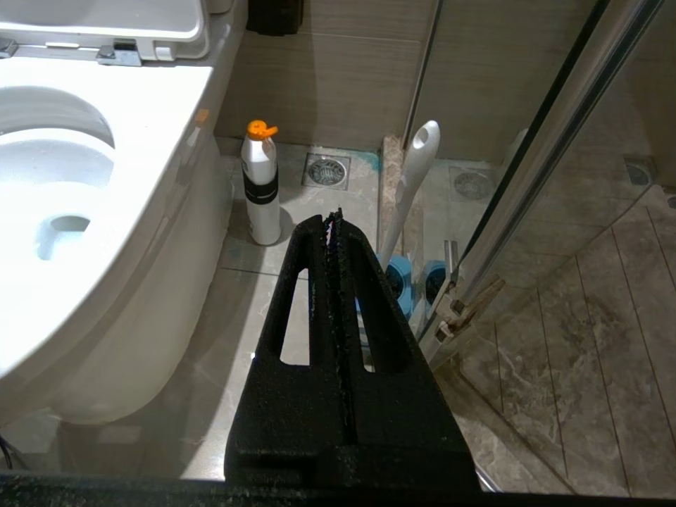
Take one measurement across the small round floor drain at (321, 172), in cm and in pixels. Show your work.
Actual size: about 7.9 cm
Edges: (308, 172), (344, 172)
Size in pixels = 344 - 308 = 36 px
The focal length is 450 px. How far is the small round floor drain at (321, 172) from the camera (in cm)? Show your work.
Depth = focal length * actual size / size in pixels = 450 * 7.9 / 36 = 98.8 cm
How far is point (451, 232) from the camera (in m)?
0.460
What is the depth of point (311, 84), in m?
0.888
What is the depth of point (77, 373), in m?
0.442
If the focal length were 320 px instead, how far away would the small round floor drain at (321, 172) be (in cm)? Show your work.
Depth = focal length * actual size / size in pixels = 320 * 7.9 / 36 = 70.2 cm
